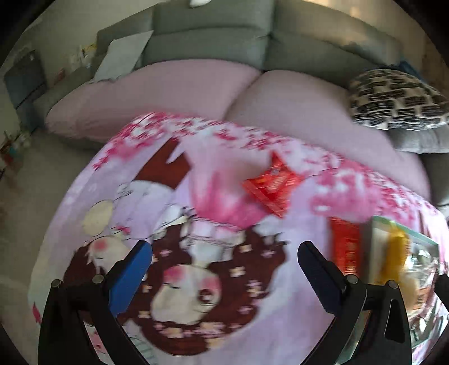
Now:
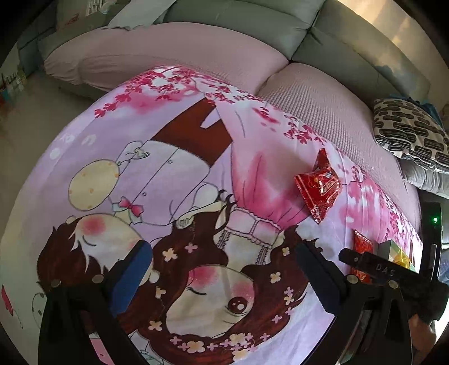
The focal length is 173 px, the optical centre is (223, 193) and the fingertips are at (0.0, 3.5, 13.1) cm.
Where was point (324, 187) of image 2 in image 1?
[273, 184]
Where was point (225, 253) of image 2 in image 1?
[191, 254]
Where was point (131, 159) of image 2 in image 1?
[121, 196]
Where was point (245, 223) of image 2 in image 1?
[205, 229]
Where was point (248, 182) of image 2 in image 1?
[205, 196]
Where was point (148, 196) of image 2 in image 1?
[133, 220]
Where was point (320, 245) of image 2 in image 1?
[287, 238]
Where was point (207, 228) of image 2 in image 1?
[175, 237]
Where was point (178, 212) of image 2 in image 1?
[154, 227]
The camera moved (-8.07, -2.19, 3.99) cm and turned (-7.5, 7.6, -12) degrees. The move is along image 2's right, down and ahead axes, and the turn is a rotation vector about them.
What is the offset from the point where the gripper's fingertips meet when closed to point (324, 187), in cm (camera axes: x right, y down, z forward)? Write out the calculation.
Match in image 1: (273, 184)
Lens distortion: too large to triangulate
Depth ≈ 18.0 cm
Right of the camera ≈ 12.0 cm
Down from the camera ≈ -0.7 cm
Offset = (right, down, depth) − fingertips = (12.0, -0.7, 18.0) − (0.0, 3.5, 13.1) = (12.0, -4.2, 4.9) cm
Would closing now pinch that exact spot? no
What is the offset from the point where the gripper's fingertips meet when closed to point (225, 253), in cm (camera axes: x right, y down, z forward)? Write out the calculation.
Match in image 1: (191, 254)
Lens distortion: small
Corrected for the turn = (191, 254) rotated by (7.5, -7.6, 12) degrees = (158, 221)
Disparity in x = 158 − 225 = -67 px
Pixels from centre = 158 − 223 = -65 px
Depth = (focal length × move right − pixels from centre × move ahead) / disparity = (173 × (-8.07) − (-65) × 3.99) / (-67) = (-1396.11 − (-259.35)) / (-67) = -1136.76 / (-67) = 17.0 cm
Right of the camera ≈ 0.2 cm
Down from the camera ≈ 6.2 cm
Offset = (right, down, depth) − fingertips = (0.2, 6.2, 17.0) − (0.0, 3.5, 13.1) = (0.2, 2.7, 3.9) cm
Would closing now pinch that exact spot? no
